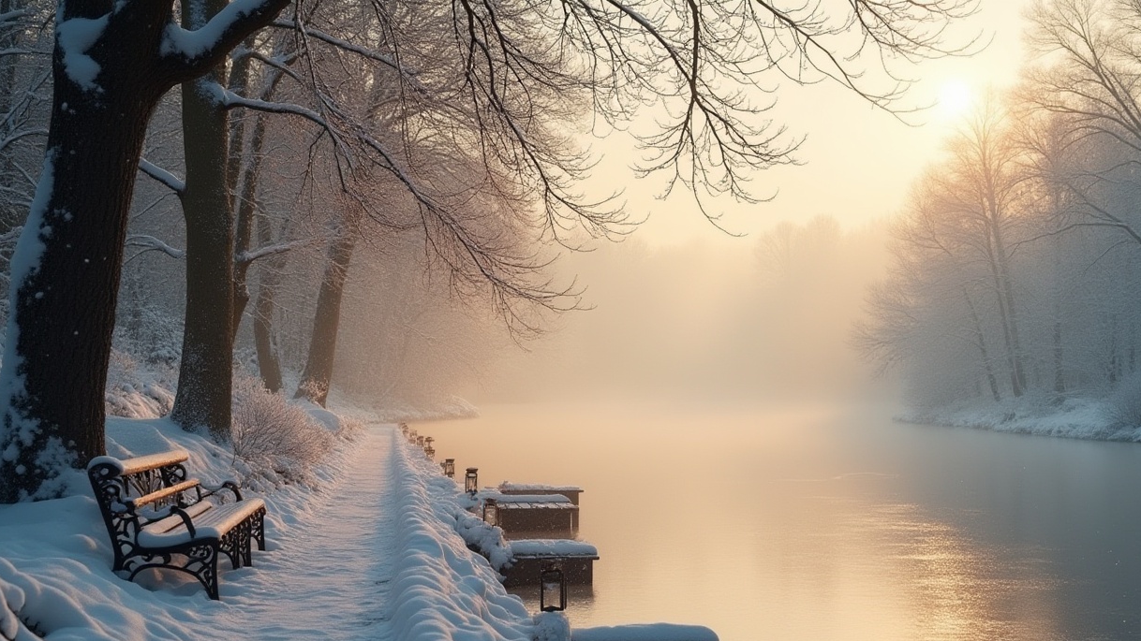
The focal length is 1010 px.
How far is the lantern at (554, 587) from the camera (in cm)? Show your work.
Opposite edges: (553, 563), (553, 612)
True size ≈ 38.3 cm
Apparent size = 612 - 563 = 49 px
Depth = focal length * true size / apparent size = 1010 * 38.3 / 49 = 789.4 cm
